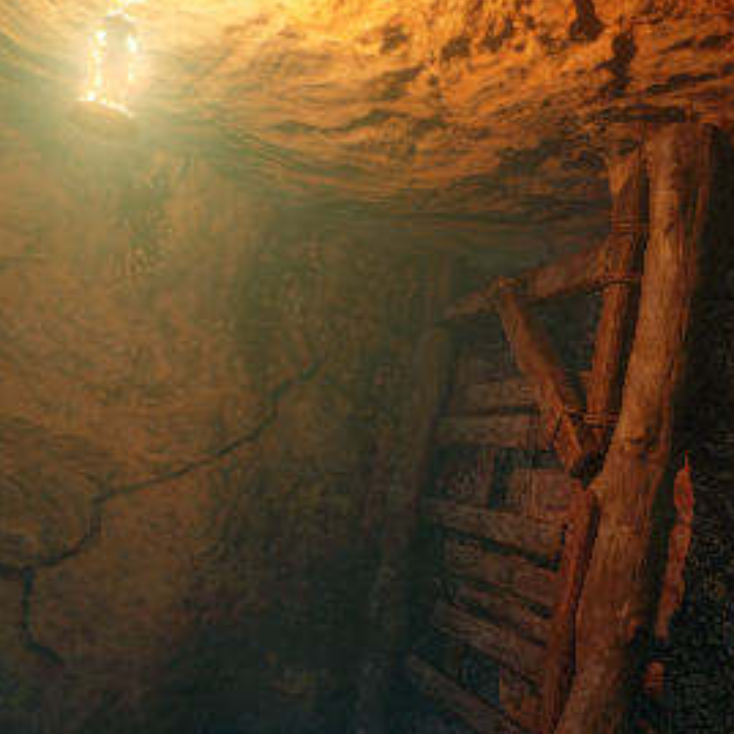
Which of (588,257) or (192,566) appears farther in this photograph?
(192,566)

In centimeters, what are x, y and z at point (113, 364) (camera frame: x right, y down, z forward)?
(-196, 2, 703)

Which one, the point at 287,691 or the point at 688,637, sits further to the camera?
the point at 287,691

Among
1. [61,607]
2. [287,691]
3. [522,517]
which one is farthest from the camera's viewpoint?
[287,691]

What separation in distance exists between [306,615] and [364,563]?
70 cm

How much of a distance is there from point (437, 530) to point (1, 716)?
3.86m

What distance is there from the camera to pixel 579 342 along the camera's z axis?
6.79 metres

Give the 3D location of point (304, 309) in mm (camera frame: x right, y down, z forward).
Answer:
(-529, -461, 7879)

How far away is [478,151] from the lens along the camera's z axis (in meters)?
5.54

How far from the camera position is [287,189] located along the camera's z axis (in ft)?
22.8

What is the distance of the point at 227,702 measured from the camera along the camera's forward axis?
740 cm

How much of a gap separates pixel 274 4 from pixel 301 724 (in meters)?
5.97

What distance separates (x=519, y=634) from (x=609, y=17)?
3853 mm

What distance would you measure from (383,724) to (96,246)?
4.58 m

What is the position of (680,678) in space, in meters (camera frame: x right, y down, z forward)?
(1.82, 1.81, 4.75)

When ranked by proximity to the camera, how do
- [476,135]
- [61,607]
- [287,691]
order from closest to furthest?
[476,135] → [61,607] → [287,691]

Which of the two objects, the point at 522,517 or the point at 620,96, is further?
the point at 522,517

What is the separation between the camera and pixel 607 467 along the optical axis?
449 cm

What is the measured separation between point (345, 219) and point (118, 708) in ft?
14.1

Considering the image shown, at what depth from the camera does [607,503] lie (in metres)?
4.42

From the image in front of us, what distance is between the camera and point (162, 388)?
719 cm

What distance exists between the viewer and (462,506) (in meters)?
6.83

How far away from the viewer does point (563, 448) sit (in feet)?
15.8
